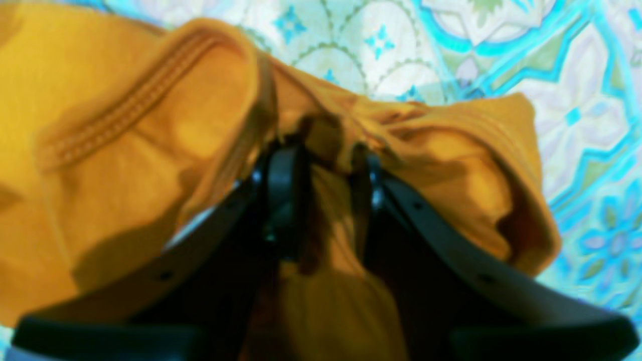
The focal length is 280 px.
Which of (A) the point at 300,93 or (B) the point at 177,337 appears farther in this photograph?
(A) the point at 300,93

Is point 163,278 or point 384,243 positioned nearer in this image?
point 163,278

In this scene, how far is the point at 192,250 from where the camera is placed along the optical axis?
0.218 ft

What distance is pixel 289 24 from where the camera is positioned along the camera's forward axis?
11.8 cm

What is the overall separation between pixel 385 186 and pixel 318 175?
0.028m

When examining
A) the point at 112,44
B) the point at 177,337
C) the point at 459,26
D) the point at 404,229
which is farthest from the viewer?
the point at 459,26

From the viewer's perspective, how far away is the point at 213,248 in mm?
67

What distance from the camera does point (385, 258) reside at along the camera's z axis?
0.294ft

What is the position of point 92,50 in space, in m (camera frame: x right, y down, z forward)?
(-0.083, -0.047, 0.099)

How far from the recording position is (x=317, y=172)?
10.9 centimetres

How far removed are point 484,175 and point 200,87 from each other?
0.117 metres

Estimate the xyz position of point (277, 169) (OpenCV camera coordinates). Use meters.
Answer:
(-0.014, -0.004, 0.087)

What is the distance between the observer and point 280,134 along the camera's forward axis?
10.8 cm

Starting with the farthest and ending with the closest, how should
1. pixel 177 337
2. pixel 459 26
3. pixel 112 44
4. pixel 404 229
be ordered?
pixel 459 26 > pixel 112 44 > pixel 404 229 > pixel 177 337

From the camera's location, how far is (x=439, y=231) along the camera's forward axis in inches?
2.81

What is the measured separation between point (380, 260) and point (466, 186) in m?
0.050

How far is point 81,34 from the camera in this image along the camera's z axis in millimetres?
97

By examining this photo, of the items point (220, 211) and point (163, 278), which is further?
point (220, 211)

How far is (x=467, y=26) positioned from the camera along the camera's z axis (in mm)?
127

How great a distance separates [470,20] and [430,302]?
0.416 feet

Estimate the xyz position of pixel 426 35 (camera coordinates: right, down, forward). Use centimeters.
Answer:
(4.8, -6.7, 12.5)

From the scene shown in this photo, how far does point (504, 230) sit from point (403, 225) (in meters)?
0.070

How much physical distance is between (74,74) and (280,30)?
7.9 centimetres
